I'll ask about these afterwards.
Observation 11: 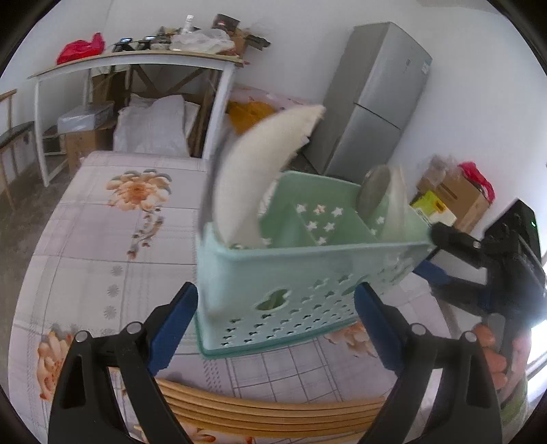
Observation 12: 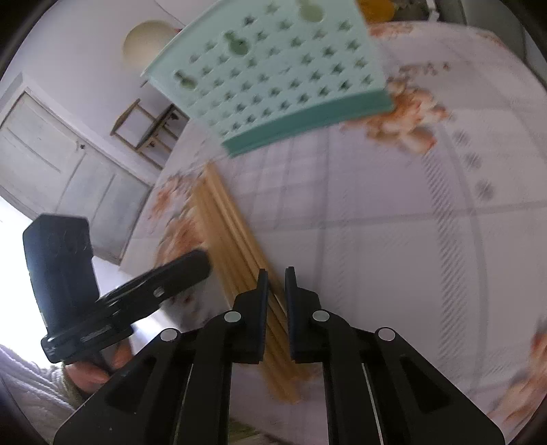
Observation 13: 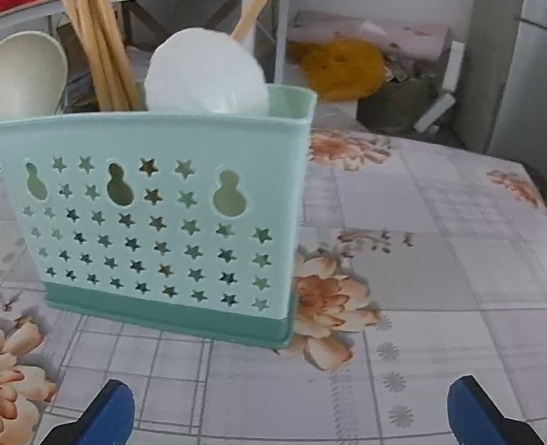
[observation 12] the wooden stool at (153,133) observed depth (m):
1.20
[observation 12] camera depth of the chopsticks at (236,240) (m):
0.18
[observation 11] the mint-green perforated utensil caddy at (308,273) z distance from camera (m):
0.09
